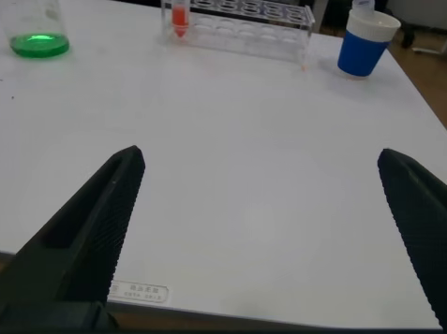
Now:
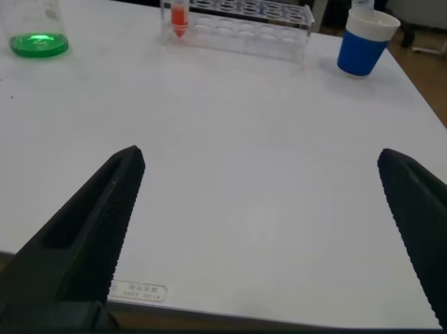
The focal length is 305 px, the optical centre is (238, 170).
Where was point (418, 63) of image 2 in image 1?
[418, 63]
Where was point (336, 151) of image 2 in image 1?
[337, 151]
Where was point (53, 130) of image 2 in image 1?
[54, 130]
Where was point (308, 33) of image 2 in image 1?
[309, 33]
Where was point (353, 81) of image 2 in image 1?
[354, 82]
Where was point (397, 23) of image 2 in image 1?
[398, 24]
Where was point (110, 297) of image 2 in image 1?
[110, 298]
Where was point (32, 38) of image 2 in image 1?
[32, 39]
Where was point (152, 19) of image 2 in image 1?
[152, 19]
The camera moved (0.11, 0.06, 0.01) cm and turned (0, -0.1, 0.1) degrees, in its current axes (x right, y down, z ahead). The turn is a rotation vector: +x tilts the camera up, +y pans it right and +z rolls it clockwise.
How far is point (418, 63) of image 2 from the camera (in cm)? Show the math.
Match in image 1: (418, 63)
Lens distortion: small
Corrected for the turn = (418, 63) rotated by (0, 0.1, -0.1) degrees = (419, 63)
Shift in x = 419 - 418 = 1 px, too small to triangulate
Depth by eye ≈ 257.6 cm
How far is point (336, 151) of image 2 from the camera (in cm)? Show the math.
Match in image 1: (337, 151)
Lens distortion: small
Corrected for the turn = (337, 151) rotated by (0, 0.1, -0.1) degrees = (338, 151)
Shift in x = 338 - 336 = 2 px, too small to triangulate
Depth by eye ≈ 36.1 cm
